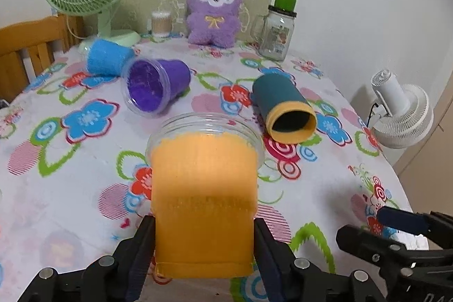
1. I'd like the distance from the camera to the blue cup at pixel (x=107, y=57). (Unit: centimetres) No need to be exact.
30 centimetres.
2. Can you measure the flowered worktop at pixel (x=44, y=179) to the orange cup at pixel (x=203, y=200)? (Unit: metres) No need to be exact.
0.20 metres.
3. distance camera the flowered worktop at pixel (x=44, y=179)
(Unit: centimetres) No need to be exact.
19 centimetres.
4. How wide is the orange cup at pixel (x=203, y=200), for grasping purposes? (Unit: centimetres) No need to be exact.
6 centimetres.
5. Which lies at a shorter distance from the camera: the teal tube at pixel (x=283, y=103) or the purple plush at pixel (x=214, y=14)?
The teal tube.
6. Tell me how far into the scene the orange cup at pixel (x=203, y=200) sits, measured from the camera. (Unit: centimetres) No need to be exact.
10 centimetres.
